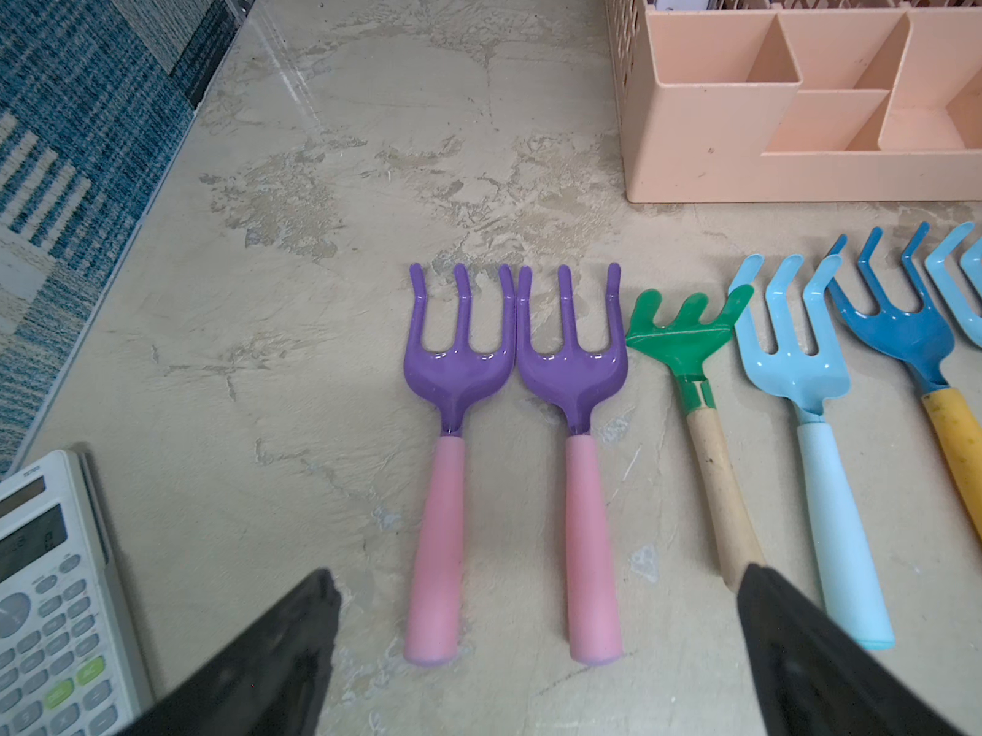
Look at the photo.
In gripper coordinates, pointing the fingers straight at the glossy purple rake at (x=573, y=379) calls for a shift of 1.7 cm right and 4.1 cm down.
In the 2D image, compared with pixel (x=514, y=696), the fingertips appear higher.
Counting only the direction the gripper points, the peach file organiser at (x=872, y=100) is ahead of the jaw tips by 25.1 cm.
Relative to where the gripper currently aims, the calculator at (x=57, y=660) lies 23.5 cm left and 12.4 cm down.
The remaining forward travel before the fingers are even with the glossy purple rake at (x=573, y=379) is 16.4 cm.
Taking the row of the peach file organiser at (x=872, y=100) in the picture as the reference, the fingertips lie below it.
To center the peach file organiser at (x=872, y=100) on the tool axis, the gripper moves 21.5 cm right and 10.7 cm up.
